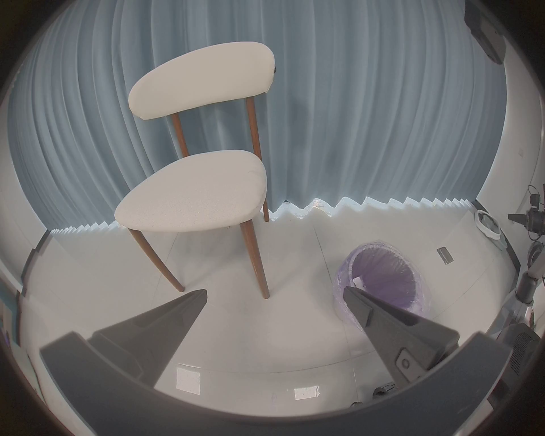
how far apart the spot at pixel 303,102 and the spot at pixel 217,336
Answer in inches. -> 39.9
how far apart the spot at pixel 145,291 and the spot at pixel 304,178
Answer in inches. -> 41.7
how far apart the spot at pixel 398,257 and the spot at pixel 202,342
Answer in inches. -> 31.8
